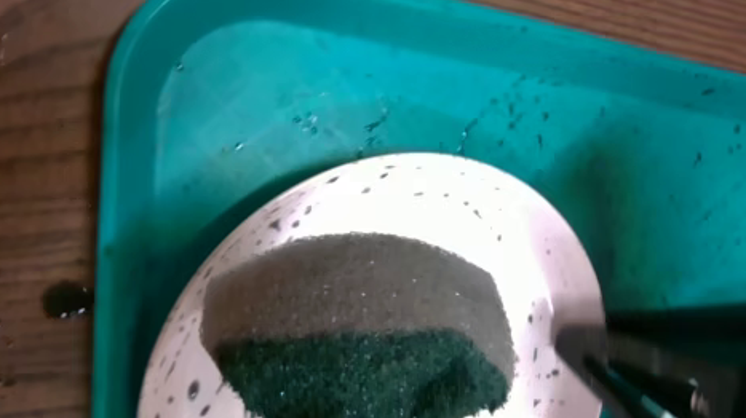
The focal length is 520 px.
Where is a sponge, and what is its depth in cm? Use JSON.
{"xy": [355, 329], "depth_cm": 7.7}
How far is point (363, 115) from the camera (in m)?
0.18
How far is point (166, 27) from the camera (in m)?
0.15
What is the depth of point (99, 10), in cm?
15.2
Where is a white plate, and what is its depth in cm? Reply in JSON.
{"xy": [436, 198], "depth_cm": 19.5}
